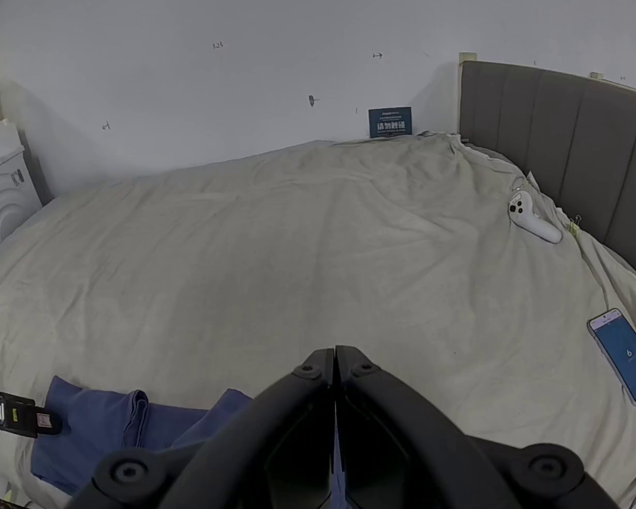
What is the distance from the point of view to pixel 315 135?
3.671 feet

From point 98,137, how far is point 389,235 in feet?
4.621

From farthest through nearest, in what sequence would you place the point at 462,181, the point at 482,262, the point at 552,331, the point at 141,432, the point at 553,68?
the point at 553,68
the point at 462,181
the point at 482,262
the point at 552,331
the point at 141,432

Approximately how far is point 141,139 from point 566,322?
152.4 centimetres

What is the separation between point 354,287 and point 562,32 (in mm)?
1493

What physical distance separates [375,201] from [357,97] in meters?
0.629

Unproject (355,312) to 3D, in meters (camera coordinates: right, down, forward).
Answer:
(0.052, 0.084, 0.416)

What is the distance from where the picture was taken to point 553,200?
19.74 inches

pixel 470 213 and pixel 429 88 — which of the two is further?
pixel 429 88

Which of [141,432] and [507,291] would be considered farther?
[507,291]

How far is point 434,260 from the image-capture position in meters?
0.458

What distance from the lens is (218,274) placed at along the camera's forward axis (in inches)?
20.43

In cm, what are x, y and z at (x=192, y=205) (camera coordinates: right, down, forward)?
(-35.4, -13.0, 77.3)

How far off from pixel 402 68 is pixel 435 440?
47.53 inches

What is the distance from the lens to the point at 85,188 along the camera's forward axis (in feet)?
3.756

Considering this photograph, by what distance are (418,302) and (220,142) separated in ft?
3.471

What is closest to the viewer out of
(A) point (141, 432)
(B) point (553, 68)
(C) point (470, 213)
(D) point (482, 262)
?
(A) point (141, 432)

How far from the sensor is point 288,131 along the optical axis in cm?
111.1

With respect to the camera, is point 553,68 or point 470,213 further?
point 553,68

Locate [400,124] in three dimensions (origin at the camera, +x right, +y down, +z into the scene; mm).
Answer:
(331, -527, 1083)

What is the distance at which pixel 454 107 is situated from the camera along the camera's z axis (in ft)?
3.373

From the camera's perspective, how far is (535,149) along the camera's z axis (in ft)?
1.753

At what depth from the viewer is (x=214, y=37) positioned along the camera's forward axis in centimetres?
87.2
